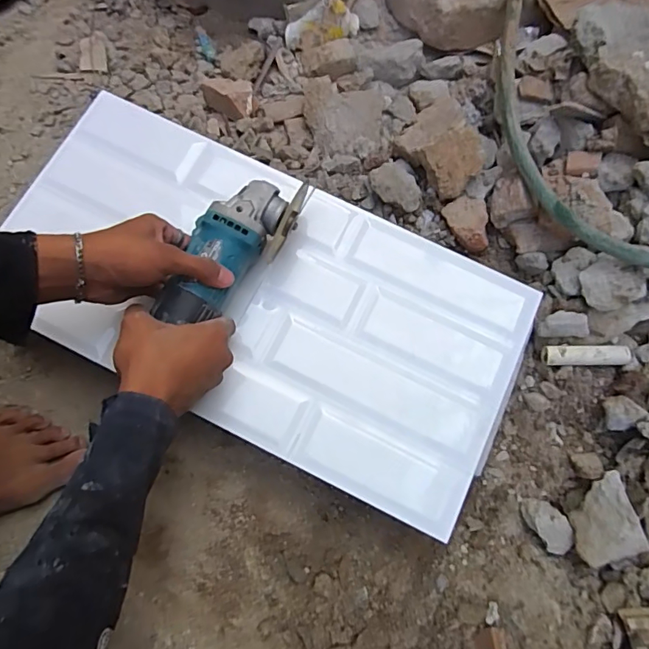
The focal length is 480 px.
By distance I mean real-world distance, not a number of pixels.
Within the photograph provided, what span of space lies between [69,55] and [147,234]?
0.468 meters

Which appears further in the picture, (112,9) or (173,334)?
(112,9)

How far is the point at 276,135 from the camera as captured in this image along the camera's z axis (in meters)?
0.696

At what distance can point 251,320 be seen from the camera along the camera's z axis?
1.779ft

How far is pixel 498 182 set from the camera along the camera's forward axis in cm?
60.5

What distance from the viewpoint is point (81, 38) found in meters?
0.719

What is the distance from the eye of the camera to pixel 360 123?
26.04 inches

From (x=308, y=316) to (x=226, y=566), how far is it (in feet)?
0.999

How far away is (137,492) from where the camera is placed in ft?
1.185

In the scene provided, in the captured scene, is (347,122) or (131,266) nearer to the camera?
(131,266)

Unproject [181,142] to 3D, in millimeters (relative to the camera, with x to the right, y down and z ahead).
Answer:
(-175, -223, 582)

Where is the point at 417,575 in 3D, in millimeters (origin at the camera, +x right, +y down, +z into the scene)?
(107, 290, 560)

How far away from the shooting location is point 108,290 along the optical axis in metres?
0.436

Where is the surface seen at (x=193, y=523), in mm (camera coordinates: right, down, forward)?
(-154, 233, 563)

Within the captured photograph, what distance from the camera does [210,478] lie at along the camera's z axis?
578 millimetres

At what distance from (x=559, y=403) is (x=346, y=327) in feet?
0.888

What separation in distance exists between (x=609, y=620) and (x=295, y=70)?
804 millimetres

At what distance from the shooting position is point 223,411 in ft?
1.689

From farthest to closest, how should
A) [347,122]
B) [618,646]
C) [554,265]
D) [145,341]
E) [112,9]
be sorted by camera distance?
1. [112,9]
2. [347,122]
3. [554,265]
4. [618,646]
5. [145,341]

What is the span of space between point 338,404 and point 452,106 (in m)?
0.413

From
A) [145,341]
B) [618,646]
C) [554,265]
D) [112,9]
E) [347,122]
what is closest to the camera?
[145,341]

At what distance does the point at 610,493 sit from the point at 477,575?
16.9 centimetres
